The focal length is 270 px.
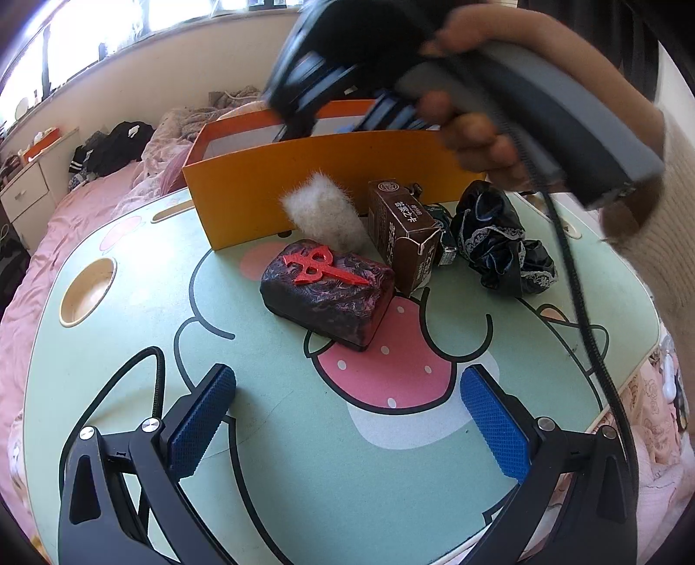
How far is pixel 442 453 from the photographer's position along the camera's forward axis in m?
0.098

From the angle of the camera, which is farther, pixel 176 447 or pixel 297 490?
pixel 297 490

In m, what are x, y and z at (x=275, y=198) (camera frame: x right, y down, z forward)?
(-0.048, -0.061, 0.162)

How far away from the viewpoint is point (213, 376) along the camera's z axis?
0.306 feet

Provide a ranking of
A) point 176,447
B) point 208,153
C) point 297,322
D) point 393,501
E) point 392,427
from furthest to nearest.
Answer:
point 208,153, point 297,322, point 392,427, point 393,501, point 176,447

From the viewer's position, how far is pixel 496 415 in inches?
3.00

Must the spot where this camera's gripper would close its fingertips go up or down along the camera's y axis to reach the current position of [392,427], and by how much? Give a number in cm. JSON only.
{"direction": "down", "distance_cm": 2.6}

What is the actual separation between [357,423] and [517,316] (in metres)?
0.119

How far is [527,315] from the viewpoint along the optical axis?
0.481 feet

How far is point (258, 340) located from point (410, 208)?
0.107 metres

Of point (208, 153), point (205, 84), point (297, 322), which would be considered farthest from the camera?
point (205, 84)

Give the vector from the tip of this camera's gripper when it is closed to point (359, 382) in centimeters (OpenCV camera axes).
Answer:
(0.6, 0.8, -1.0)

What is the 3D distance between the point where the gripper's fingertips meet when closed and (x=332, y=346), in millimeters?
11

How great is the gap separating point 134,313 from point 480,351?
0.712ft

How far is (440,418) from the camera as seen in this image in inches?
4.29

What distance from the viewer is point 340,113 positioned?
0.233 metres

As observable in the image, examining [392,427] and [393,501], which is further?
[392,427]

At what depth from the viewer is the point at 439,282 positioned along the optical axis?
0.532ft

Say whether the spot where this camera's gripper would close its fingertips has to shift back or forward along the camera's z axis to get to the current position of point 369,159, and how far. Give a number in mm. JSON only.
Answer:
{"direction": "forward", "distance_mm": 28}

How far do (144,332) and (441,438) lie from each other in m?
0.175

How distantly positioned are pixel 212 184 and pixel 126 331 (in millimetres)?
110

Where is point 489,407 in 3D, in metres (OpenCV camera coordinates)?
(0.052, 0.043, 0.082)

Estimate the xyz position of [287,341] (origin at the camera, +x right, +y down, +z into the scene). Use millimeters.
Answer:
(-31, 26, 133)

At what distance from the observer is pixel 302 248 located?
5.26 inches

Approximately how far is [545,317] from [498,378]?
0.067 metres

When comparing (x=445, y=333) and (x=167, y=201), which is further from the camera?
(x=167, y=201)

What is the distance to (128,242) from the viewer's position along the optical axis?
0.185m
